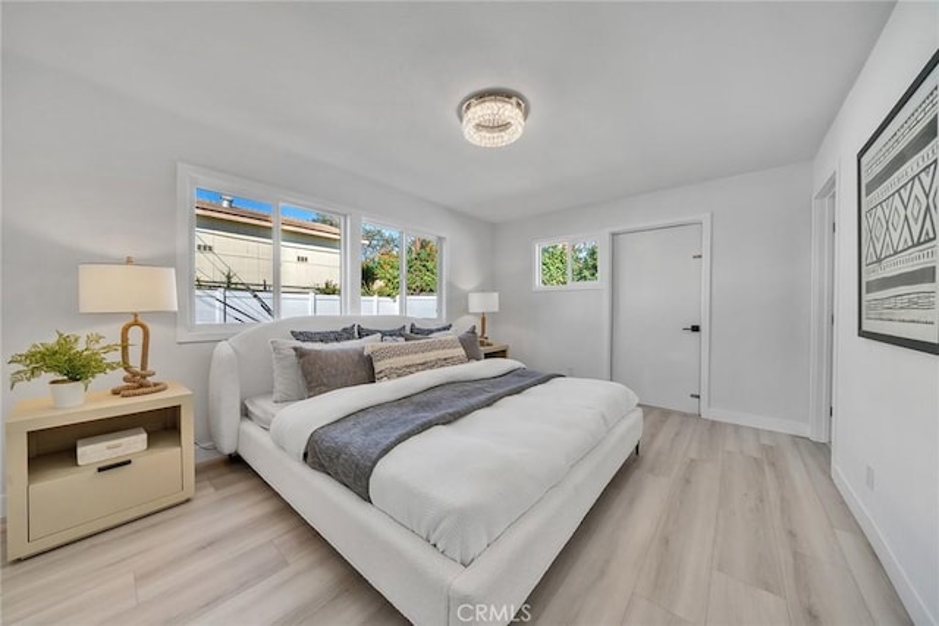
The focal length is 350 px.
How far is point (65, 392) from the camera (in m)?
1.629
